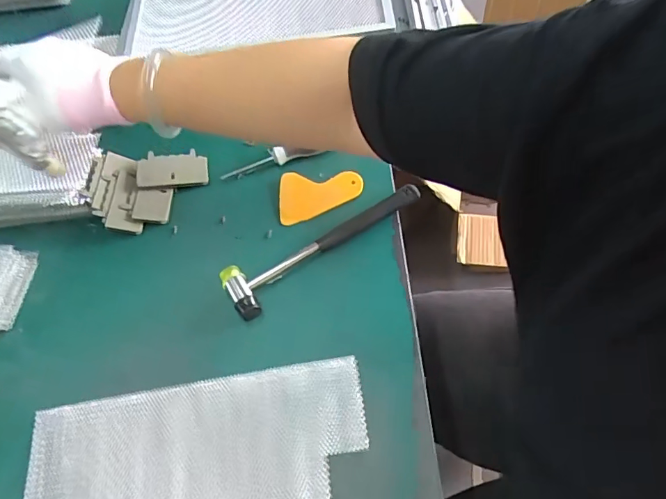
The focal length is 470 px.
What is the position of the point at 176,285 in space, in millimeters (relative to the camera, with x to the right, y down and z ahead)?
(-182, 42, 547)

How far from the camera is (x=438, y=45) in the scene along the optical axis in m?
0.318

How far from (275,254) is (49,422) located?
0.285m

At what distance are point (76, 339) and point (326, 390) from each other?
286 millimetres

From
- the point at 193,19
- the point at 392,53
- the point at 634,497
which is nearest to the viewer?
the point at 634,497

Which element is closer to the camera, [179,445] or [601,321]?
[601,321]

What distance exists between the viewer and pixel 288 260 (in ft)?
1.718

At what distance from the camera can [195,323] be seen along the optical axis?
52.3 centimetres

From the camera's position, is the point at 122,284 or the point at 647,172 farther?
the point at 122,284

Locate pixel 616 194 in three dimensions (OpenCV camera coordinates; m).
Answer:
(0.148, -0.029, 0.241)

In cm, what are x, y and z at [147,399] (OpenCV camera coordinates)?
(-18.6, 15.0, 47.1)

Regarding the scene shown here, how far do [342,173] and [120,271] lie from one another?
11.26 inches

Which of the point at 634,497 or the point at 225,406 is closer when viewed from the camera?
the point at 634,497

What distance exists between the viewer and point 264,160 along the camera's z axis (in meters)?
0.595

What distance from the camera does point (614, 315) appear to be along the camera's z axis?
0.263 m

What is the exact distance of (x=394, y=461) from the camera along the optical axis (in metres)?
0.423

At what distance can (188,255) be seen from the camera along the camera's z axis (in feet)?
1.844

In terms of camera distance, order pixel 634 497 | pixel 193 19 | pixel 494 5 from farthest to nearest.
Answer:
pixel 494 5, pixel 193 19, pixel 634 497

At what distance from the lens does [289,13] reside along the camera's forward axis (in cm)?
90.6

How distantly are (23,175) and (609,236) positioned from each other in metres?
0.599

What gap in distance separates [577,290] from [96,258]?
0.513 m

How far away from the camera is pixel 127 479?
1.439ft

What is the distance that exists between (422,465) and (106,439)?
0.998ft
